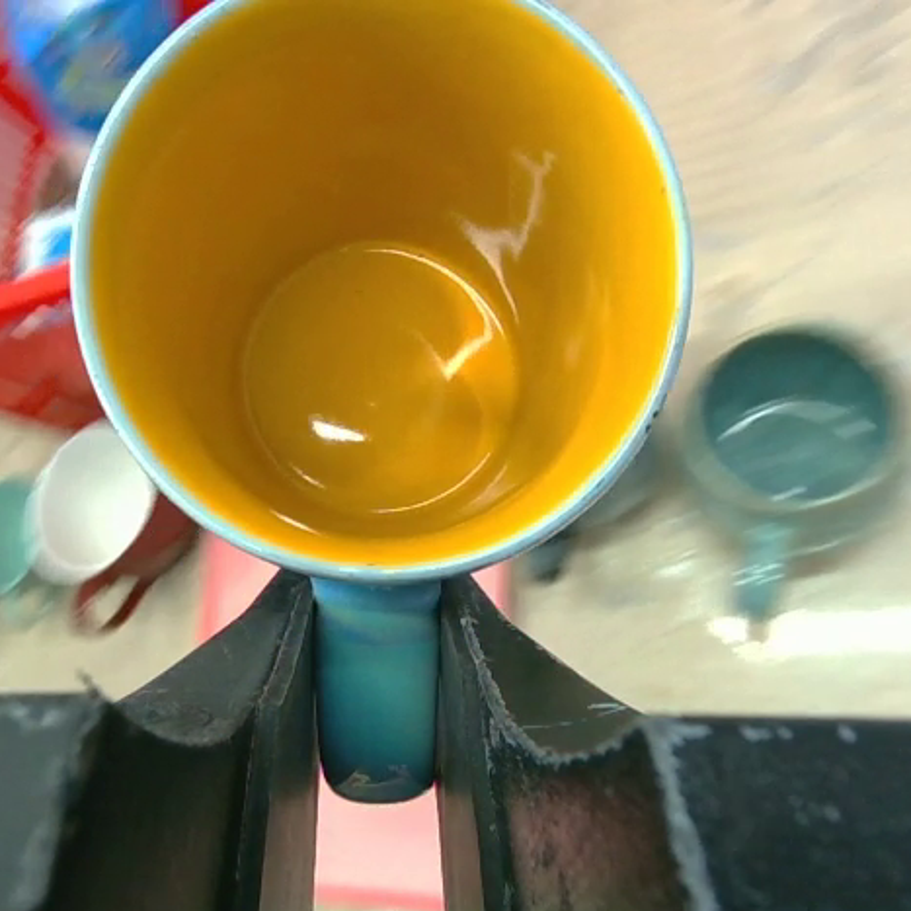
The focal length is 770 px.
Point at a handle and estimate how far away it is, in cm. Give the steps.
Location: (767, 547)
Edges: (749, 617), (774, 524)
Span in pixels = sqrt((774 - 749)**2 + (617 - 524)**2) = 96 px
Actual span ~ 4.3 cm
Depth = focal length * actual span / span in pixels = 770 * 4.3 / 96 = 34.5 cm
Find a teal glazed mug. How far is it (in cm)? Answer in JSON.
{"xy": [381, 272], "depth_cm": 15.0}
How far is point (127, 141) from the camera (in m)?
0.10
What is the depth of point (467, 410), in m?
0.15
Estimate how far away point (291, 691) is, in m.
0.09
